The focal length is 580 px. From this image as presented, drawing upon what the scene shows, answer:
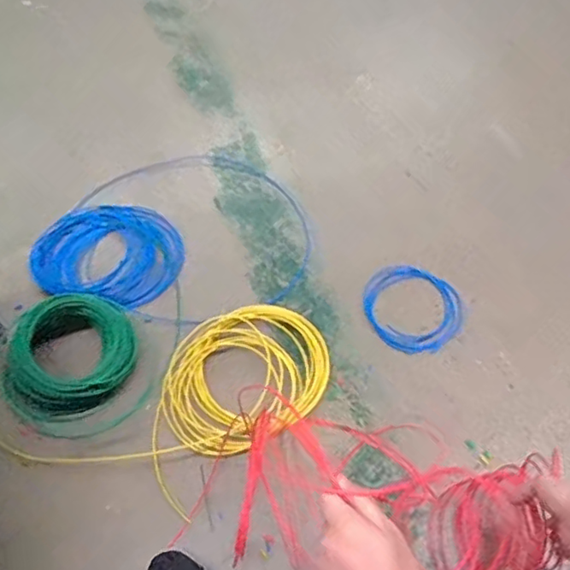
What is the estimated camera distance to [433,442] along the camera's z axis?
91.7cm

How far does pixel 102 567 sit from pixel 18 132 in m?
1.136

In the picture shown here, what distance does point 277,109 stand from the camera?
1415mm

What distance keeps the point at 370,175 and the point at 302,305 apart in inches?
15.38

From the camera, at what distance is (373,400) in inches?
38.63

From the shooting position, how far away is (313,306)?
3.603 ft

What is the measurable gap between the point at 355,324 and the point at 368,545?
605 millimetres

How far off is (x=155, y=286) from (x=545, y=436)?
2.454ft

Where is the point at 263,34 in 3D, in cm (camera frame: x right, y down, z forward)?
(-5.8, -68.1, 165.1)

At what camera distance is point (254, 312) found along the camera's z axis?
1.034m

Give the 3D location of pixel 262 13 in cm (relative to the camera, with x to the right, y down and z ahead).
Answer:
(-5.9, -73.3, 164.1)

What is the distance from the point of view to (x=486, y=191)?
1373mm

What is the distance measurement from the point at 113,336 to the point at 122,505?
29.3 cm

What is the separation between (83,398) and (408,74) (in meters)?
1.034

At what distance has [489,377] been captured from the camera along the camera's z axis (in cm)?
99.5

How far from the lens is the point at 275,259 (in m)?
1.151

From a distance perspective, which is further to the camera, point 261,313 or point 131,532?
point 261,313

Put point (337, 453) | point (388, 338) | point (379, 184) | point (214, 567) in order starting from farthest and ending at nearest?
point (379, 184), point (388, 338), point (337, 453), point (214, 567)

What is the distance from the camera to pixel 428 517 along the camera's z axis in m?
0.858

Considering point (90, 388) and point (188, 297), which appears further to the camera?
point (188, 297)

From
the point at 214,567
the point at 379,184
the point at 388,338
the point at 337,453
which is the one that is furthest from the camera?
the point at 379,184

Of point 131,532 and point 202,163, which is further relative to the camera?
point 202,163

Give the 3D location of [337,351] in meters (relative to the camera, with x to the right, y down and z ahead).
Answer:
(0.093, 0.120, 1.022)
